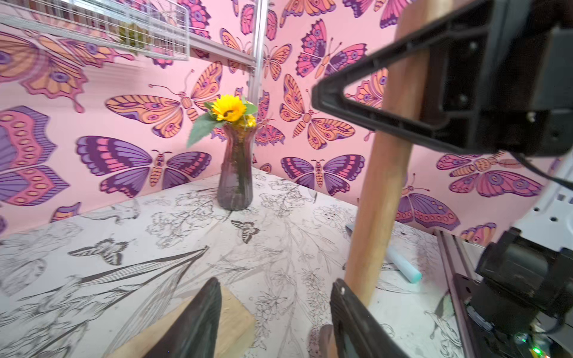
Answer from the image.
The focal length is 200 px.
Input: Range to the sunflower at (229, 108)? No need to be exact. Tell me briefly.
Output: It's about 44cm away.
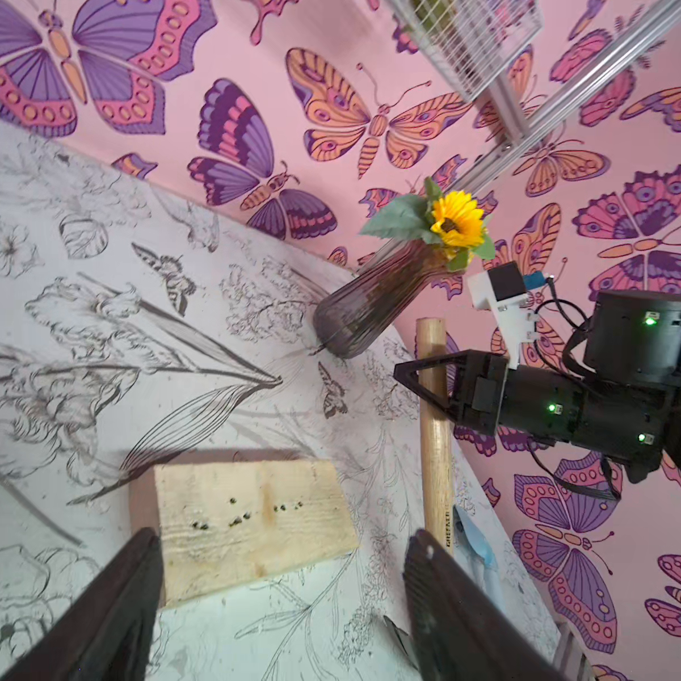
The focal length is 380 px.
Input: Range to the wooden block at (253, 521)? No need to be exact. Tell me briefly.
Output: It's about 30cm away.
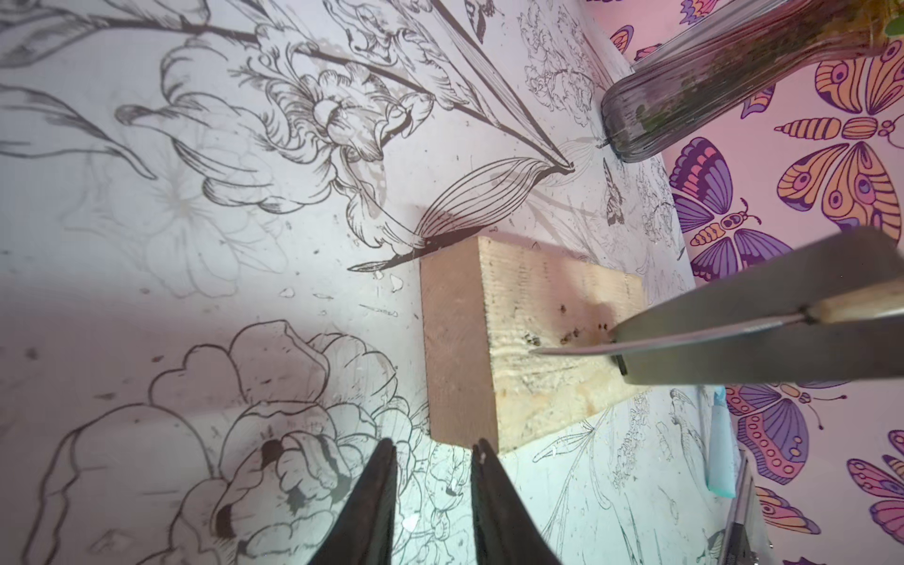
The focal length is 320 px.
Input: Range to the wooden block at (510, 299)? No need to be exact. Tell me briefly.
Output: It's about 14cm away.
